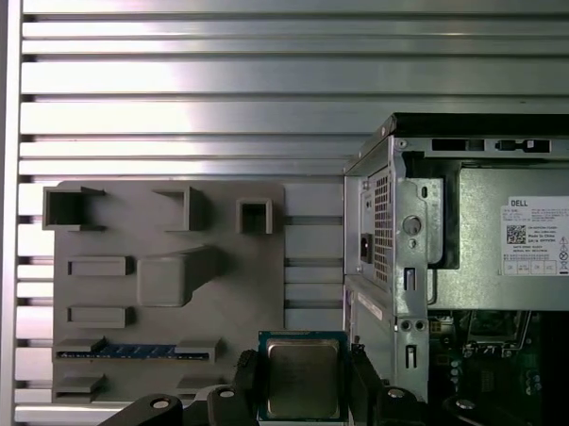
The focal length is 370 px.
Operator: Not the pixel distance, the real one: how far is the tray near (169, 280) from the blue memory stick near (135, 351)? A rough figure will do.
Robot: about 17 centimetres
Operator: what depth is the tray near (169, 280) at
A rough figure will do.
Robot: about 21 centimetres
Operator: For this image, is point (512, 205) less than 10 centimetres away from the camera? (yes/no)
Robot: no
Operator: Depth ordering question: the cpu near (303, 377) in front of point (149, 91) relative to the camera? (yes/no)
Robot: yes
